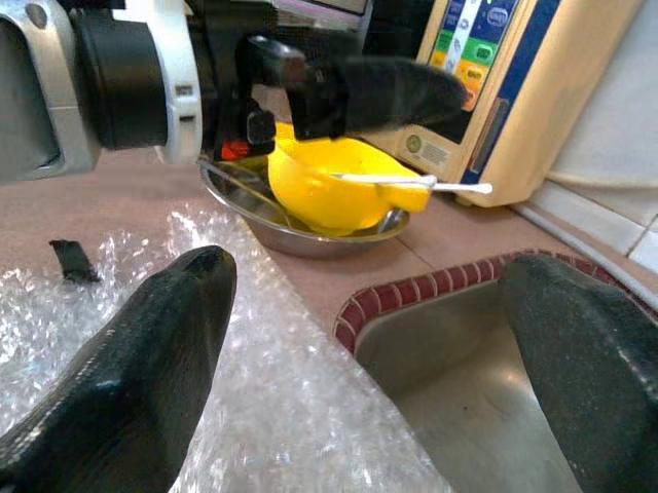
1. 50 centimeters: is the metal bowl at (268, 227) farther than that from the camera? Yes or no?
No.
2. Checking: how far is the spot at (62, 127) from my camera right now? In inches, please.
Depth: 4.7 inches.
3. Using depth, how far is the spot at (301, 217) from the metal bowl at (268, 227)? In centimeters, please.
The distance is about 3.7 centimeters.
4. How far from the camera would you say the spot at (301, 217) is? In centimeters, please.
That's 29.3 centimeters.
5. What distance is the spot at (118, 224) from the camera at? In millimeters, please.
The depth is 265 millimeters.
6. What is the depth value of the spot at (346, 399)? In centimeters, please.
That's 13.5 centimeters.
